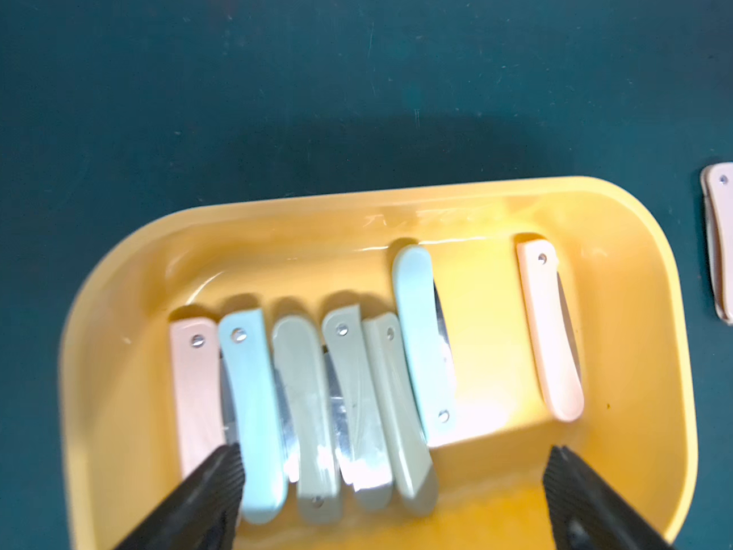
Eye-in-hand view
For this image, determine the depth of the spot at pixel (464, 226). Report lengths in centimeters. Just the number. 19.8
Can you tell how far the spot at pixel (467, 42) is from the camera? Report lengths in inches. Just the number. 8.3
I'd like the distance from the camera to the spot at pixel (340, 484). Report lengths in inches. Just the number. 7.9
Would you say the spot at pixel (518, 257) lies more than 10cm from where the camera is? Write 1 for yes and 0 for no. 1
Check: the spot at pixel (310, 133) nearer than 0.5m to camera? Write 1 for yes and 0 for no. 1
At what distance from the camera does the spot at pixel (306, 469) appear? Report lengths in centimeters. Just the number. 19.4
